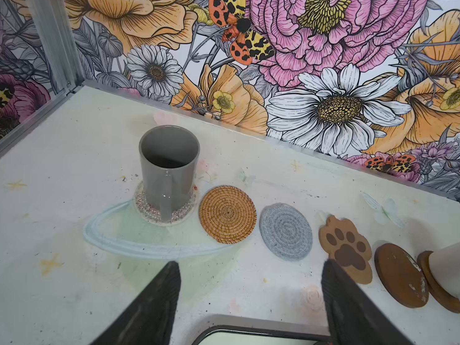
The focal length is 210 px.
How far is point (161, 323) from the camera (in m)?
0.078
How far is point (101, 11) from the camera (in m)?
0.417
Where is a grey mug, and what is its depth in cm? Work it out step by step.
Location: (168, 146)
Edge pixels: (166, 125), (176, 210)
Span in the image = sqrt((176 - 166)^2 + (210 - 125)^2) = 86 px
Real span: about 13.0 cm
Depth = focal length * real span / span in the image = 210 * 13.0 / 86 = 31.7 cm
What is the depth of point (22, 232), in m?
0.282
